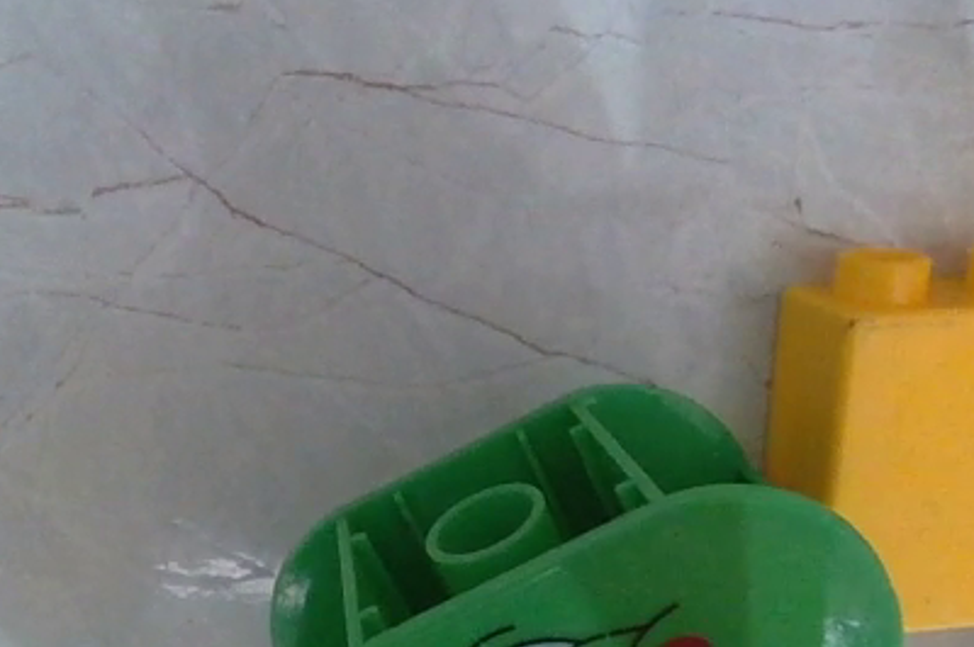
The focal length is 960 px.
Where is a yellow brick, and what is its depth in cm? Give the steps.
Position in the image: (948, 446)
Edges: (914, 631), (956, 276)
Size in the image = √((956 − 914)² + (631 − 276)²) = 357 px
Physical size ≈ 4.1 cm
Depth = focal length × physical size ÷ size in the image = 960 × 4.1 ÷ 357 = 11.0 cm
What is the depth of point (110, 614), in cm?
11.5
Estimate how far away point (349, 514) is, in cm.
11.0
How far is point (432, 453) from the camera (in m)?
0.113
